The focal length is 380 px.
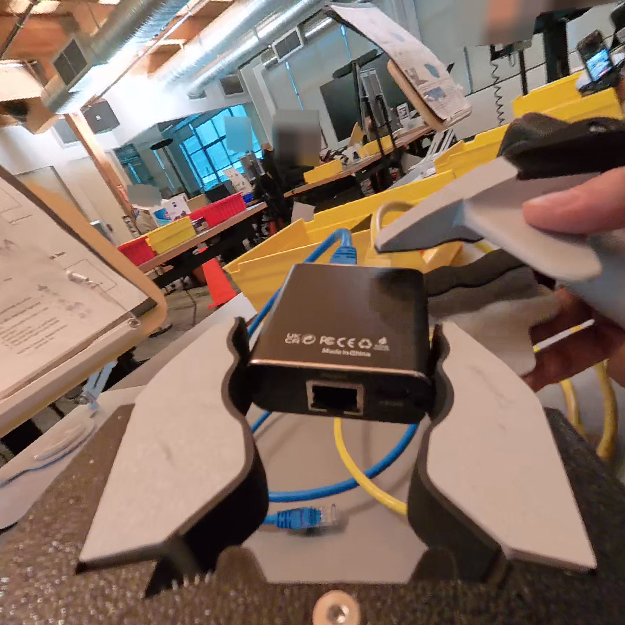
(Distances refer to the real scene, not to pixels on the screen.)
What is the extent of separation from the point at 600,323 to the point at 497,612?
0.17 metres

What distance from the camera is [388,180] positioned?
373.7cm

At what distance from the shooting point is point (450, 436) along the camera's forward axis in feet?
0.25

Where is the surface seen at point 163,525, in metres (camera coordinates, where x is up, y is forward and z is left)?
(-0.036, 0.062, 0.024)

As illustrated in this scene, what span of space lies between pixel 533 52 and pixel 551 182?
599.6 cm

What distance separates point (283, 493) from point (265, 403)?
0.15m

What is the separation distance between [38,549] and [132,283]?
19.07 inches

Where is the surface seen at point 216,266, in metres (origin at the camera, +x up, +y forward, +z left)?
(0.403, 3.758, 0.889)

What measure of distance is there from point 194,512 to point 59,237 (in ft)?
1.71

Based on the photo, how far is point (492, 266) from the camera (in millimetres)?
176

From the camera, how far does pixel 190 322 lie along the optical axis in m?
3.77

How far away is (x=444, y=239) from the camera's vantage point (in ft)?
0.48

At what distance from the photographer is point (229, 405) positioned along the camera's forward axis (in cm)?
8.9

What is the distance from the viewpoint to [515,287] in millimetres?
173

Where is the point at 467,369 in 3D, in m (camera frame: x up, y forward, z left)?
(-0.015, 0.096, -0.041)

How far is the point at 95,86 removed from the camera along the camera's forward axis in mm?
5403

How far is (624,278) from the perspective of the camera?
139 millimetres
